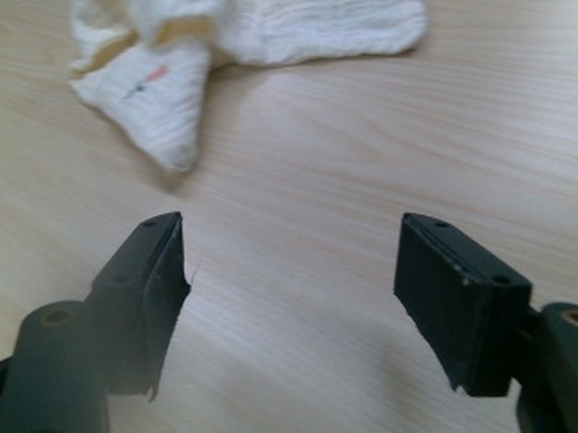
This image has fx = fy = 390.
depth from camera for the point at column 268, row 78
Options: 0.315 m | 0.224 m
0.224 m
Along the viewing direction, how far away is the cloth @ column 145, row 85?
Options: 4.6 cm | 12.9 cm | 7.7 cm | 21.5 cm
21.5 cm
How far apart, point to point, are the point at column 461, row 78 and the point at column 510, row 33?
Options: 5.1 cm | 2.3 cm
5.1 cm
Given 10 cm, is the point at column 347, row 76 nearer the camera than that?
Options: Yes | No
No
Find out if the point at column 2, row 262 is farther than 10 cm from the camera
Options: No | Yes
Yes
